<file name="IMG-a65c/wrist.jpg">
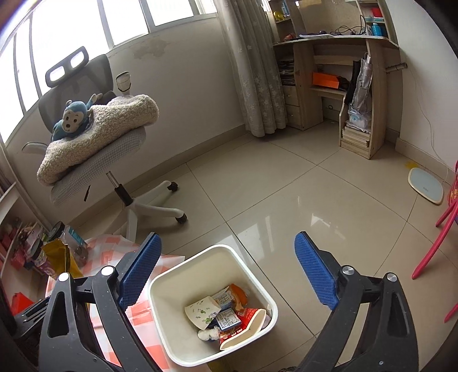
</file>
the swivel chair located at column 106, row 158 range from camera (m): 0.469
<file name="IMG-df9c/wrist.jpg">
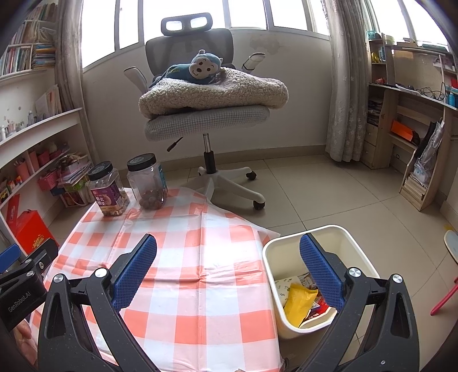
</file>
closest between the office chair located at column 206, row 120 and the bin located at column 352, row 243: bin
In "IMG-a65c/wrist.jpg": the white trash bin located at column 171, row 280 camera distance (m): 0.355
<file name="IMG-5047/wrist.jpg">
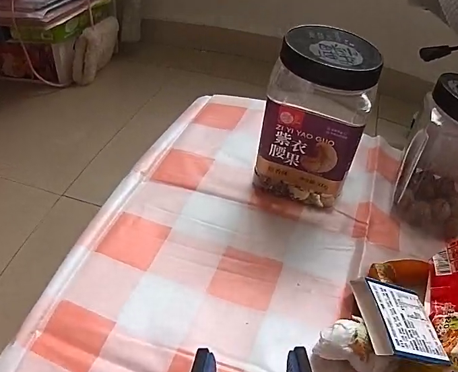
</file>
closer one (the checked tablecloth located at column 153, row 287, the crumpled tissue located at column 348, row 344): crumpled tissue
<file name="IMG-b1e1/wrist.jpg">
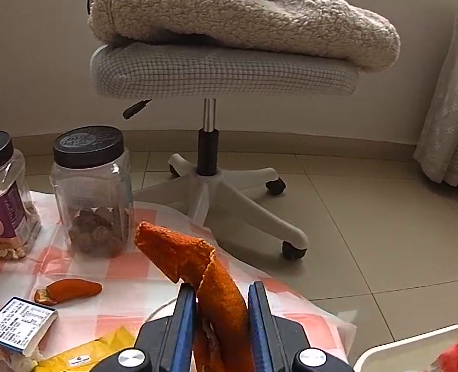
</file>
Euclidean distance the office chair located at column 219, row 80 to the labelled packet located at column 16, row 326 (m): 0.400
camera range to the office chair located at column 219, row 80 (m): 0.461
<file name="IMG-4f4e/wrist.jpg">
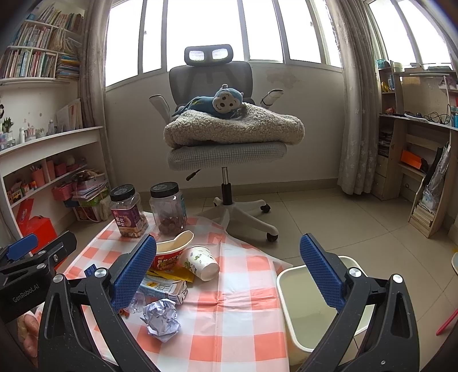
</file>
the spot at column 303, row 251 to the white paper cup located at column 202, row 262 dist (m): 0.309
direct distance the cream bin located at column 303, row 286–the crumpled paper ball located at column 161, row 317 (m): 0.345
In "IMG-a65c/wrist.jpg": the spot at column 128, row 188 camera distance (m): 1.257
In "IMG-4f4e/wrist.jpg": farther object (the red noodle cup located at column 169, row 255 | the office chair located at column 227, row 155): office chair
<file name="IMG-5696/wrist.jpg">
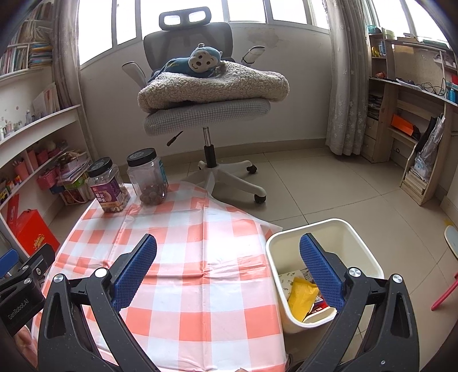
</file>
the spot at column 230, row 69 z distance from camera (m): 0.539
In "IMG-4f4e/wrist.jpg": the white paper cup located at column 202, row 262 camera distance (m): 0.363
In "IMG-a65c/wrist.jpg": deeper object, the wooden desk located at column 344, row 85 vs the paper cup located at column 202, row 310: wooden desk
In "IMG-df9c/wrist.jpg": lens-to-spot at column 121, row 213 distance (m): 0.512
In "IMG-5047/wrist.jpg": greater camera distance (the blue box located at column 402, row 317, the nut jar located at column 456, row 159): nut jar
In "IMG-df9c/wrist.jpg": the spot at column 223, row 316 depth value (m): 0.238
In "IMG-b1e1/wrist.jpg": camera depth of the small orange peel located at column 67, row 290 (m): 0.360
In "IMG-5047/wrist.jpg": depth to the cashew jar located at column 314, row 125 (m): 0.368
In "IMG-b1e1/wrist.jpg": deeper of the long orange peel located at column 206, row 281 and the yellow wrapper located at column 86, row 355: yellow wrapper
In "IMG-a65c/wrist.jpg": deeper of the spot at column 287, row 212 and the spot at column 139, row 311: spot at column 287, row 212
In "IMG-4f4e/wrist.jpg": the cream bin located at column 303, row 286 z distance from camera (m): 0.373
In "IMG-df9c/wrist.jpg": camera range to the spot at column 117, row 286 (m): 0.060
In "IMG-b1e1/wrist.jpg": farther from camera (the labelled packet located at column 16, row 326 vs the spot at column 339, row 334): spot at column 339, row 334
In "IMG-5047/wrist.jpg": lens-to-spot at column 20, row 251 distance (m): 0.700
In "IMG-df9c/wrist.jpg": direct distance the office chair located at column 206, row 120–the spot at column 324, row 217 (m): 0.699
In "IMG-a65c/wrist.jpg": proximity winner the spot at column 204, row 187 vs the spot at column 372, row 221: spot at column 372, row 221
